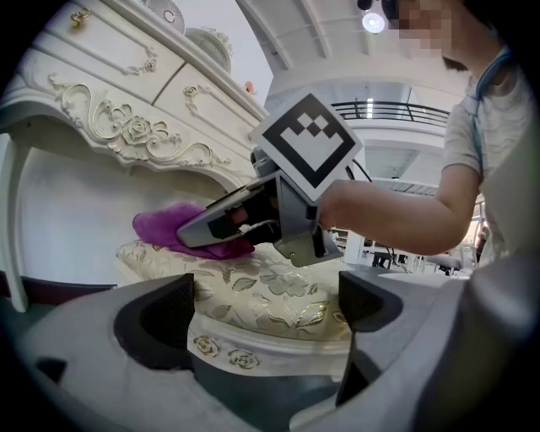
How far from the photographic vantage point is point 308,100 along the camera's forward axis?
86mm

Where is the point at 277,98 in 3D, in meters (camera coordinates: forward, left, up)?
(3.443, -0.275, 3.949)

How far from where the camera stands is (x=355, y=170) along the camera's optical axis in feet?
6.489

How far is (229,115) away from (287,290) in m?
0.316

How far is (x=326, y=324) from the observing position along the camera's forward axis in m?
0.071

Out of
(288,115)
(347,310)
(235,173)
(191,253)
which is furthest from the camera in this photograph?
(235,173)

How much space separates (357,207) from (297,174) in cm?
6.9

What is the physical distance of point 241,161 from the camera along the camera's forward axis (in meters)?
0.263

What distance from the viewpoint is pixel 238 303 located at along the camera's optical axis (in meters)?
0.082

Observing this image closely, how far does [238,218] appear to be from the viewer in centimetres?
12.0

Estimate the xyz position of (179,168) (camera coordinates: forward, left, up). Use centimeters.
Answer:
(17.0, 14.1, 7.3)

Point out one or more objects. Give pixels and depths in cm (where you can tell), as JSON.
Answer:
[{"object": "cushioned seat", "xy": [254, 290], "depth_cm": 9.4}, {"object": "purple cloth", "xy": [161, 226], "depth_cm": 12.9}, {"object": "white dressing table", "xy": [126, 126]}]

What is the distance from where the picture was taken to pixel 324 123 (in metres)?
0.092

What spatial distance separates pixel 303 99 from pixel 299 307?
0.169m

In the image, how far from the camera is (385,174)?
2438mm

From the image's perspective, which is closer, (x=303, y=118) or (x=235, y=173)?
(x=303, y=118)

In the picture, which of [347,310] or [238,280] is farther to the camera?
[238,280]

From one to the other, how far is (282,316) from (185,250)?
128mm
